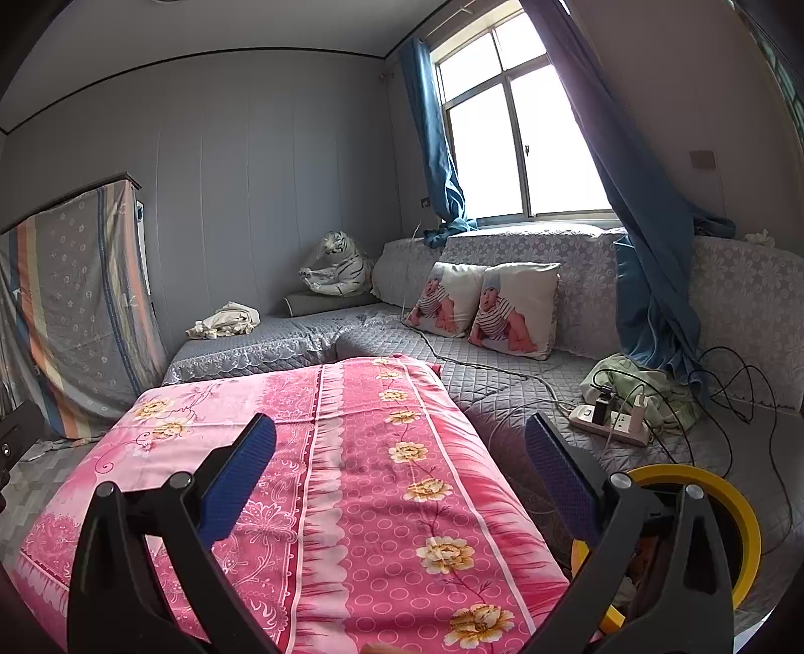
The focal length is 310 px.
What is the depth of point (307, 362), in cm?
154.5
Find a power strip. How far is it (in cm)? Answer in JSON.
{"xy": [582, 414], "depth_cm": 59.0}
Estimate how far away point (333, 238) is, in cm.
220.9
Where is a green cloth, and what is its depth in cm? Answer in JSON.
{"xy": [660, 416], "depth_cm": 47.7}
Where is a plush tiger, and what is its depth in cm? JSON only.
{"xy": [336, 268], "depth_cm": 233.6}
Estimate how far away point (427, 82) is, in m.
1.827
